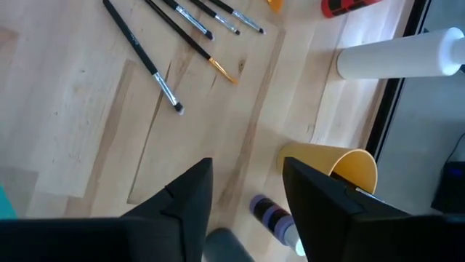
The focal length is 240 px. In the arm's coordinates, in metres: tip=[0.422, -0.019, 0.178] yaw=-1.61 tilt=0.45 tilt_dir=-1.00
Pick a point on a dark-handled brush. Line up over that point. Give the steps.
Dark-handled brush: pixel (245, 20)
Spot straight below the gripper: (182, 129)
Gap right in the image ≈ 0.080 m
Gap up in the image ≈ 0.132 m
Image right, in the arm's axes = (cos(yaw), sin(yaw)) = (cos(-1.61), sin(-1.61)) = (-0.039, -0.999)
Image up, in the arm's axes = (-sin(yaw), cos(yaw)) = (0.999, -0.039)
Move = gap right × image right + gap up × image up = 0.080 × (-0.039, -0.999) + 0.132 × (0.999, -0.039) = (0.129, -0.085) m
Target = tip + move = (0.422, -0.019) + (0.129, -0.085) = (0.551, -0.104) m
Length of the move = √(0.129² + (-0.085)²) = 0.154 m
Lined up already (within 0.02 m)? 0.154 ≥ 0.02, so no
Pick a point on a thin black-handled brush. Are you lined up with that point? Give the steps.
Thin black-handled brush: pixel (128, 33)
Spot straight below the gripper: (182, 129)
Gap right in the image ≈ -0.055 m
Gap up in the image ≈ 0.102 m
Image right, in the arm's axes = (cos(yaw), sin(yaw)) = (cos(-1.61), sin(-1.61)) = (-0.039, -0.999)
Image up, in the arm's axes = (-sin(yaw), cos(yaw)) = (0.999, -0.039)
Move = gap right × image right + gap up × image up = -0.055 × (-0.039, -0.999) + 0.102 × (0.999, -0.039) = (0.104, 0.051) m
Target = tip + move = (0.422, -0.019) + (0.104, 0.051) = (0.526, 0.032) m
Length of the move = √(0.104² + 0.051²) = 0.116 m
Lined up (within 0.02 m)? 0.116 ≥ 0.02, so no
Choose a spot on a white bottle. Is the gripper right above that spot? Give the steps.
White bottle: pixel (423, 54)
Spot straight below the gripper: (182, 129)
Gap right in the image ≈ 0.243 m
Gap up in the image ≈ 0.083 m
Image right, in the arm's axes = (cos(yaw), sin(yaw)) = (cos(-1.61), sin(-1.61)) = (-0.039, -0.999)
Image up, in the arm's axes = (-sin(yaw), cos(yaw)) = (0.999, -0.039)
Move = gap right × image right + gap up × image up = 0.243 × (-0.039, -0.999) + 0.083 × (0.999, -0.039) = (0.073, -0.246) m
Target = tip + move = (0.422, -0.019) + (0.073, -0.246) = (0.495, -0.265) m
Length of the move = √(0.073² + (-0.246)²) = 0.257 m
Lined up (within 0.02 m)? 0.257 ≥ 0.02, so no
